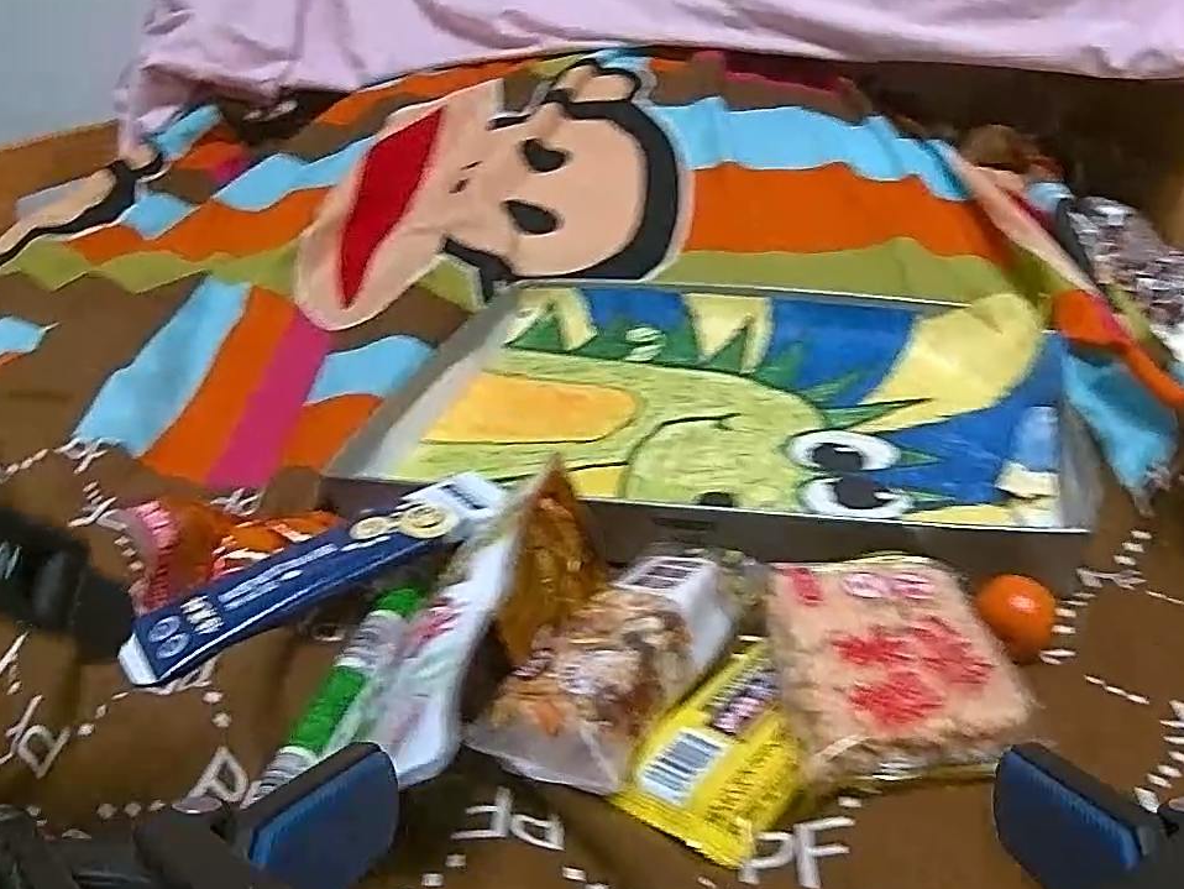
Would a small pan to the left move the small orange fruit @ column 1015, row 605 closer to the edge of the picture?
Yes
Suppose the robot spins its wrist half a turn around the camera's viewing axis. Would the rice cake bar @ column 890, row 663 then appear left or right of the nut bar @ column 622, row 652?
Left
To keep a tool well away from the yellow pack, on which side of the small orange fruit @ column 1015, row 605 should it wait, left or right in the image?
Right
